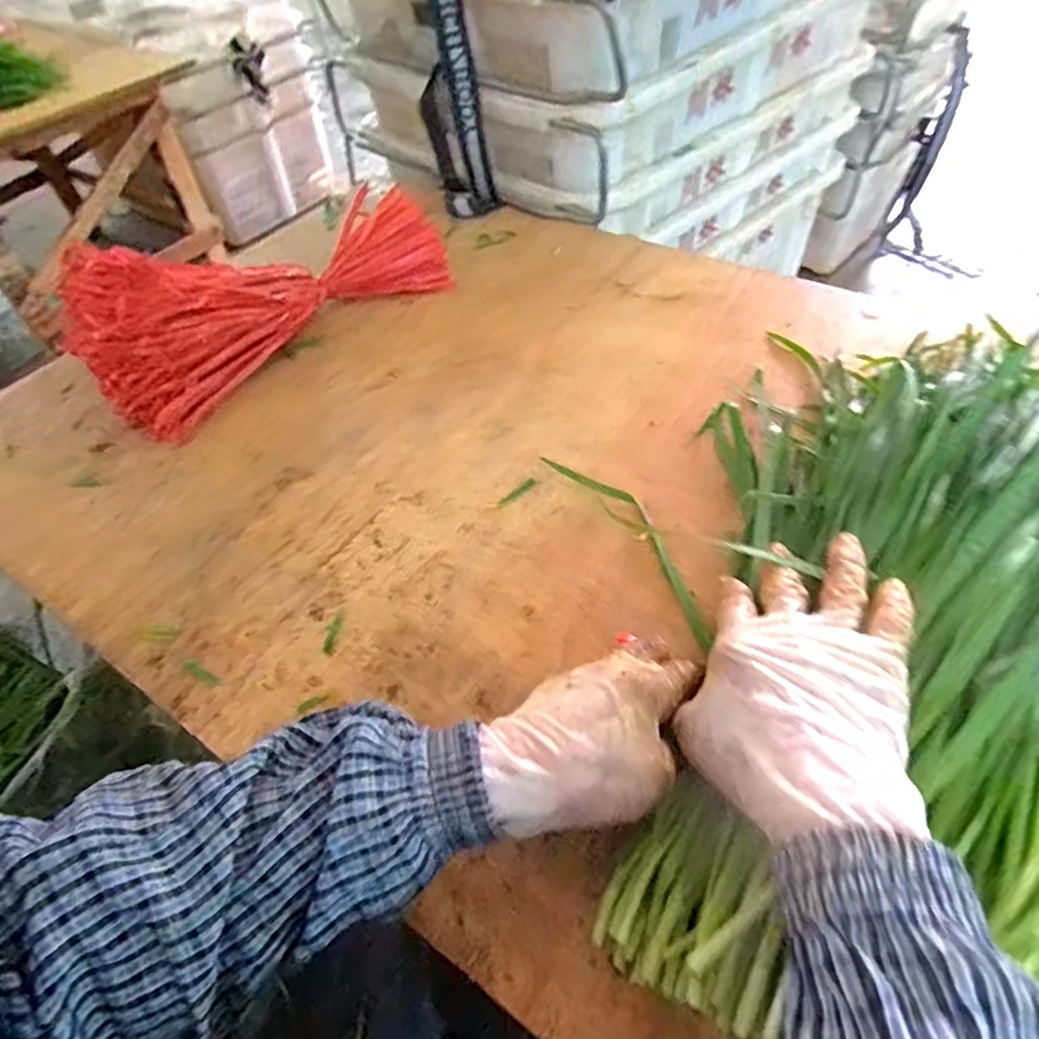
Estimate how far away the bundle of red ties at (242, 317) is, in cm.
59.3
